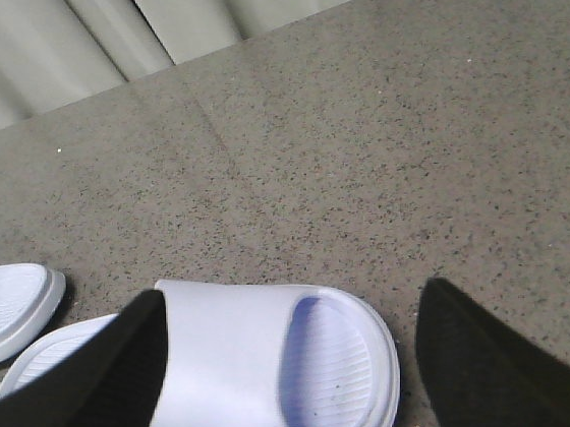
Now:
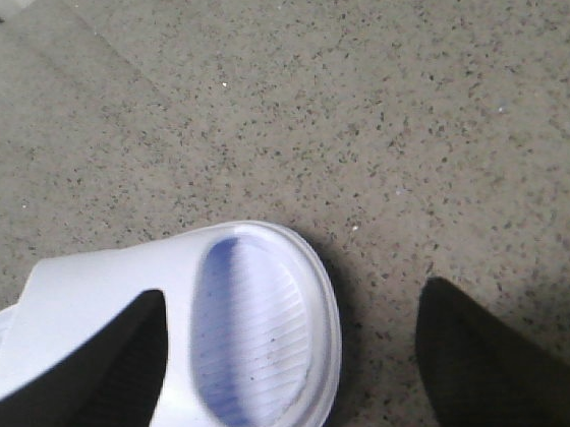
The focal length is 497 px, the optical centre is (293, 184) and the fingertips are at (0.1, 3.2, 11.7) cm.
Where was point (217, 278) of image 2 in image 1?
[295, 328]
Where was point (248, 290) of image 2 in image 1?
[321, 343]
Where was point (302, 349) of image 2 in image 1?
[364, 396]
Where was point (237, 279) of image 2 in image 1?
[312, 332]
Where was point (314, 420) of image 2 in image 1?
out of view
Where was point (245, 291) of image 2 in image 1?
[318, 343]
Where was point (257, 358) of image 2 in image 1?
[321, 398]
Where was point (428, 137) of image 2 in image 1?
[487, 254]
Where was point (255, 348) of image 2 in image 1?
[321, 390]
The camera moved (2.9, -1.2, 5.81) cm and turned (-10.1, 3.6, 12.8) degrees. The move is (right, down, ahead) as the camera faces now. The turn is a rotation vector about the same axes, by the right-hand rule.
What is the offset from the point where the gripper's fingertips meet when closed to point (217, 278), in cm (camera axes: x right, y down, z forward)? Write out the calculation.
Same point in image 1: (295, 328)
Lens distortion: small
Corrected for the turn = (295, 328) rotated by (10.1, -3.6, -12.8) degrees = (286, 237)
Disparity in x = 286 - 217 = 69 px
Pixels from centre = 286 - 293 = -7 px
Depth = (focal length * move right - pixels from centre * move ahead) / disparity = (497 * 2.9 - (-7) * 5.81) / 69 = (1441.3 - (-40.67)) / 69 = 1481.97 / 69 = 21.5 cm
Right of the camera = (x - centre x) * depth / focal length = (217 - 293) * 21.5 / 497 = -3.3 cm
Down from the camera = (y - centre y) * depth / focal length = (278 - 184) * 21.5 / 497 = 4.1 cm
From the fingertips = (right, down, depth) - fingertips = (-3.3, 4.1, 21.5) - (0.1, 3.2, 11.7) = (-3.4, 0.9, 9.8) cm
Between the fingers? no
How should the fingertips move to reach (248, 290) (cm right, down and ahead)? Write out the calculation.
Same point in image 1: (321, 343)
Lens distortion: small
Corrected for the turn = (321, 343) rotated by (10.1, -3.6, -12.8) degrees = (313, 245)
Disparity in x = 313 - 248 = 65 px
Pixels from centre = 313 - 293 = 20 px
Depth = (focal length * move right - pixels from centre * move ahead) / disparity = (497 * 2.9 - 20 * 5.81) / 65 = (1441.3 - 116.2) / 65 = 1325.1 / 65 = 20.4 cm
Right of the camera = (x - centre x) * depth / focal length = (248 - 293) * 20.4 / 497 = -1.8 cm
Down from the camera = (y - centre y) * depth / focal length = (290 - 184) * 20.4 / 497 = 4.4 cm
From the fingertips = (right, down, depth) - fingertips = (-1.8, 4.4, 20.4) - (0.1, 3.2, 11.7) = (-1.9, 1.2, 8.7) cm
Between the fingers? no
